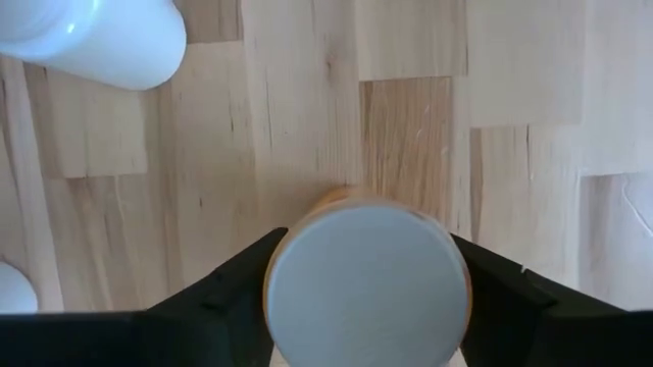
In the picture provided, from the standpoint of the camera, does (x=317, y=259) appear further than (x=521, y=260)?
No

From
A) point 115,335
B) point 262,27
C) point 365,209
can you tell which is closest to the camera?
point 115,335

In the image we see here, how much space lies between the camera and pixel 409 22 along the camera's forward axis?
12.8 cm

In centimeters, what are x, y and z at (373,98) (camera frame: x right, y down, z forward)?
(1.7, -3.4, 13.1)

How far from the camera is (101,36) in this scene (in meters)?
0.086

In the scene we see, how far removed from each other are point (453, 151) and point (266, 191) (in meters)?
0.077

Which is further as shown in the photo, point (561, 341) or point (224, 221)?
point (224, 221)

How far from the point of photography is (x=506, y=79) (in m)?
0.131

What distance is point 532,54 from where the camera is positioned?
130mm

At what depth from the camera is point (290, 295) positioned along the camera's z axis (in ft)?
0.229

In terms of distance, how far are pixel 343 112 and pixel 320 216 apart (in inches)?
2.84

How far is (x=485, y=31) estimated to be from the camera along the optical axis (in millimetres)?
129

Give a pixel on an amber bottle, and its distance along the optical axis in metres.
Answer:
[364, 277], 0.069 metres

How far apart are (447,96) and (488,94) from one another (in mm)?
17

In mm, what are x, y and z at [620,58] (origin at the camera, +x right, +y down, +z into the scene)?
(116, -50, 131)

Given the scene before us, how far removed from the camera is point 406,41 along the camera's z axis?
5.08 inches

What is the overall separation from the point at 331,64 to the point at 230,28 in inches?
1.65

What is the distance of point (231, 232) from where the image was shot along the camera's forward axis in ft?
0.445
